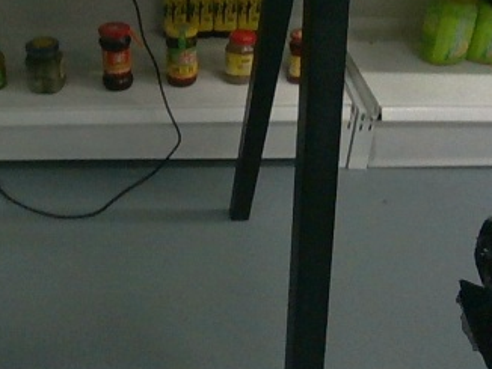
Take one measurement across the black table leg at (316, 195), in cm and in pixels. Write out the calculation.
True size ≈ 4.1 cm
Endpoints: (295, 194), (335, 196)
Size in pixels = √((335 − 295)² + (196 − 194)²) = 40 px
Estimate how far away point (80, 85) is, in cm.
133.0
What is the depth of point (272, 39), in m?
0.88
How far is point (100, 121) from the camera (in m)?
1.25
